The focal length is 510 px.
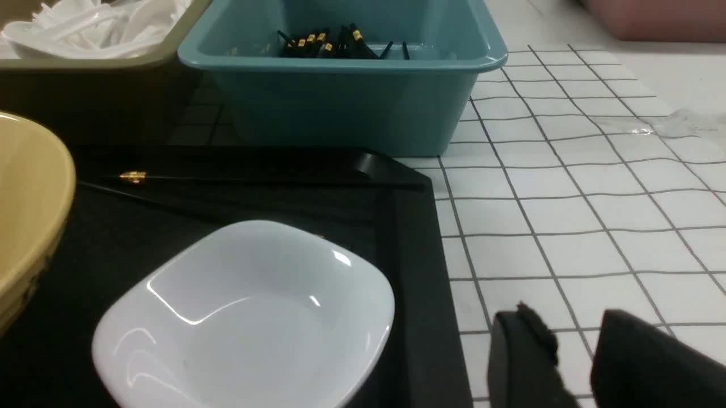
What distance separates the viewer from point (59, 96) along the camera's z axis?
1.174ft

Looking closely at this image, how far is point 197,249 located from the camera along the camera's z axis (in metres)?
0.289

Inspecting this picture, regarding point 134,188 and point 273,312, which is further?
point 134,188

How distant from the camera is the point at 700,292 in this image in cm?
30.4

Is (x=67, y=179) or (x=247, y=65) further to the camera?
(x=247, y=65)

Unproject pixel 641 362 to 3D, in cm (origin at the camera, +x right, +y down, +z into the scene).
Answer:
(4.6, 2.6, 9.0)

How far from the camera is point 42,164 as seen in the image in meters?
0.264

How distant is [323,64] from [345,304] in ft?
0.534

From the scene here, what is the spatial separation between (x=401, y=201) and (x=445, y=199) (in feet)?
0.179

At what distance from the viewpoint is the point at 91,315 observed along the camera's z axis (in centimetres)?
28.6

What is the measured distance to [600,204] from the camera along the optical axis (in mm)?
369

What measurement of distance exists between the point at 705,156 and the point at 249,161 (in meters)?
0.364

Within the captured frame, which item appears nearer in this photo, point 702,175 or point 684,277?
point 684,277

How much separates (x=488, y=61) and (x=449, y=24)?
196 millimetres

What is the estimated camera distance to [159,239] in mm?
334

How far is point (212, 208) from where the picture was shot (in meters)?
0.359

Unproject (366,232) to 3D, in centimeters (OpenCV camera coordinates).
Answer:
(-0.5, 1.3, 34.0)

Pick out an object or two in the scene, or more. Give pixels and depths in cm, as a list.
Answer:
- black chopsticks (254, 181): 38.1 cm
